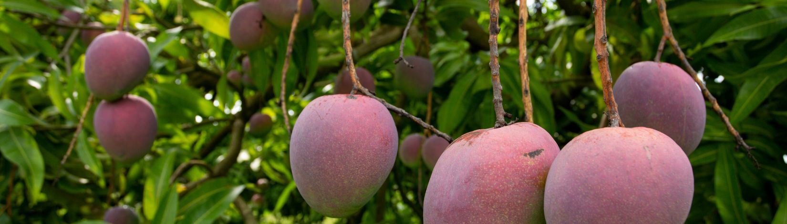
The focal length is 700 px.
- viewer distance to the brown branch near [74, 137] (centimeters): 98
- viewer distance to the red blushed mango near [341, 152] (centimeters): 58
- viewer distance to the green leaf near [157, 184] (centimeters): 123
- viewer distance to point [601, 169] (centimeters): 49
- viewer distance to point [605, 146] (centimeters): 50
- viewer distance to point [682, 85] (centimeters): 62
